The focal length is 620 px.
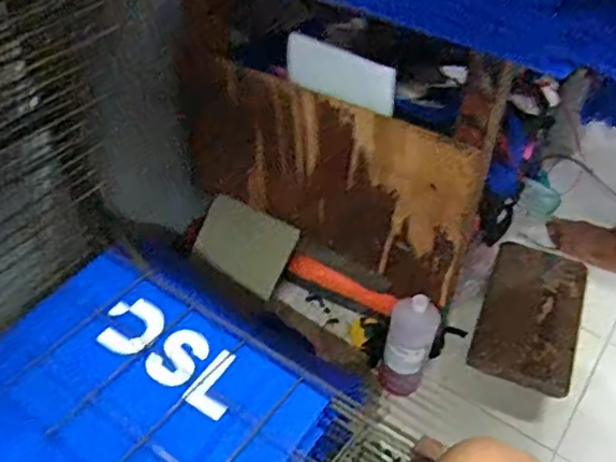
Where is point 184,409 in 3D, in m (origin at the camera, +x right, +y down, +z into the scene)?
(-0.161, 0.232, 0.805)

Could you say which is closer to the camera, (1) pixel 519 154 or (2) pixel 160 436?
(2) pixel 160 436

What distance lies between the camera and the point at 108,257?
3.300 ft

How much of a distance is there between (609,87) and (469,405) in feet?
1.98

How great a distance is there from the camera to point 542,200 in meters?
1.51

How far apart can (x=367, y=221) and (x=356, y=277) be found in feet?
0.47

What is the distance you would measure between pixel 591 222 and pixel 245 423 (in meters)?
1.06

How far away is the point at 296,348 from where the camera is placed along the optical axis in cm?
123.4

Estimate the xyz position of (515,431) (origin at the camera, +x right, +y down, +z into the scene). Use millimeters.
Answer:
(372, 358, 1110)

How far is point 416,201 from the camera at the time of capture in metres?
1.03

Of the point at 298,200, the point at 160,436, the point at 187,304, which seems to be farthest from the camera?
the point at 298,200

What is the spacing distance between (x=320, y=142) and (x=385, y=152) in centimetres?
13.8

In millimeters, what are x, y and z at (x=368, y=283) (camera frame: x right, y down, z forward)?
(120, 103, 1222)

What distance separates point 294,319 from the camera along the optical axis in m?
1.27

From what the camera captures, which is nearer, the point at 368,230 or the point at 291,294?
the point at 368,230

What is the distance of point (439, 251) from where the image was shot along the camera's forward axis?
41.90 inches

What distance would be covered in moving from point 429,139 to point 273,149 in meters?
0.35

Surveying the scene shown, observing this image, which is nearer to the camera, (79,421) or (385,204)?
(79,421)

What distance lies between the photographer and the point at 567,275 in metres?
1.26

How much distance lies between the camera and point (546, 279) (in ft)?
4.09

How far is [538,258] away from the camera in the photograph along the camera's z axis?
1.28 metres

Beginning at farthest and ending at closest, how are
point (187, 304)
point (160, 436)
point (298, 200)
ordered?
point (298, 200) → point (187, 304) → point (160, 436)

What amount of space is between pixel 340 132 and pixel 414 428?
1.805 feet
